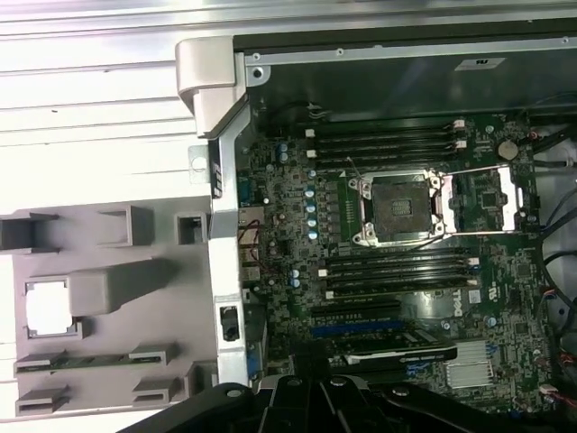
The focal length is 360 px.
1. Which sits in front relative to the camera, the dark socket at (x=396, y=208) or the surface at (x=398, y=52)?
Going with the surface at (x=398, y=52).
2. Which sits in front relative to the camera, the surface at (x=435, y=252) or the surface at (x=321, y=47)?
Going with the surface at (x=321, y=47).
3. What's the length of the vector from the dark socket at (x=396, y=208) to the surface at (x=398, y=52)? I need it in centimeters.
It's about 17.5 cm.
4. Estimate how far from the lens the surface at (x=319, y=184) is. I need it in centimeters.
Around 35.9 cm.
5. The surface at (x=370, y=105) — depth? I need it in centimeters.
Estimated at 32.8 cm.
